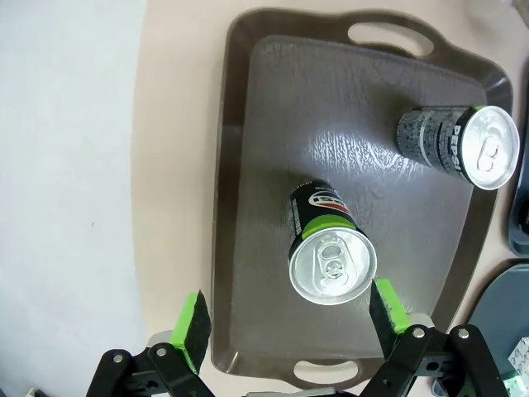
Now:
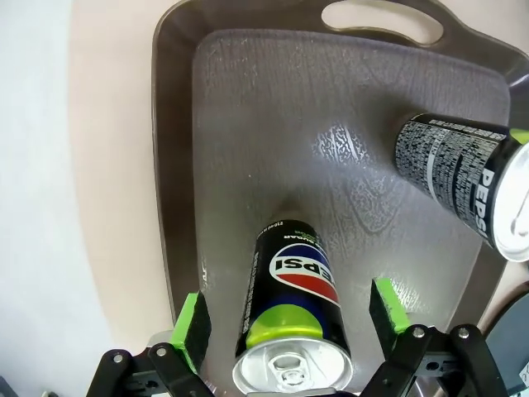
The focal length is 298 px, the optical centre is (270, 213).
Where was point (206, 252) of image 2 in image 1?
[245, 209]
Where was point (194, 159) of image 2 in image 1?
[245, 130]
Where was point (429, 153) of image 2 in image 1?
[421, 126]
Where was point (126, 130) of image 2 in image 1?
[190, 104]
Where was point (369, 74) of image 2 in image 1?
[378, 77]
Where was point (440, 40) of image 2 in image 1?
[431, 54]
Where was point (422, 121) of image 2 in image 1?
[416, 109]
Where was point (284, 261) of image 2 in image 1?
[319, 198]
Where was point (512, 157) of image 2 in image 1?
[471, 116]
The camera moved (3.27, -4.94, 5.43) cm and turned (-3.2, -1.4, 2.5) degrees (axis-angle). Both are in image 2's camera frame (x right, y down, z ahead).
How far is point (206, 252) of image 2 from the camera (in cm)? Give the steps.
In image 1: (245, 209)
Lens distortion: small
Without the rotation = (245, 209) rotated by (3.2, 1.4, -2.5) degrees = (252, 193)
Parallax in y = 193 - 252 = -59 px
Pixels from centre = 193 - 213 = -20 px
Depth = (focal length × move down - pixels from centre × move ahead) / parallax = (298 × (-4.94) - (-20) × 5.43) / (-59) = (-1472.12 - (-108.6)) / (-59) = -1363.52 / (-59) = 23.1 cm
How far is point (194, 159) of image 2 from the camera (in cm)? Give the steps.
In image 1: (245, 130)
Lens distortion: small
Without the rotation = (245, 130) rotated by (3.2, 1.4, -2.5) degrees = (248, 113)
Parallax in x = 248 - 194 = 54 px
Pixels from centre = 248 - 270 = -22 px
Depth = (focal length × move right - pixels from centre × move ahead) / parallax = (298 × 3.27 - (-22) × 5.43) / 54 = (974.46 - (-119.46)) / 54 = 1093.92 / 54 = 20.3 cm
